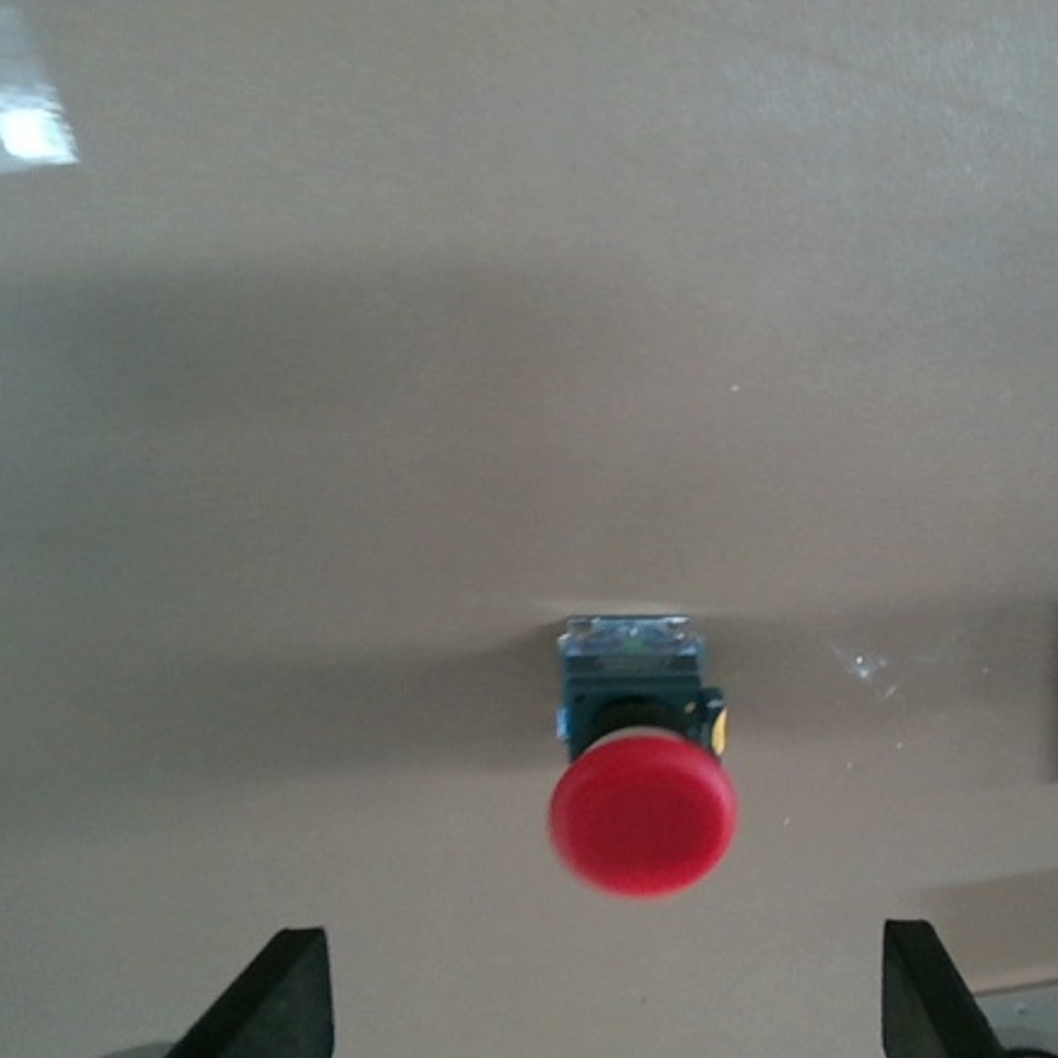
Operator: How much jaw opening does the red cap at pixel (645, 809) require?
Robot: about 4 cm
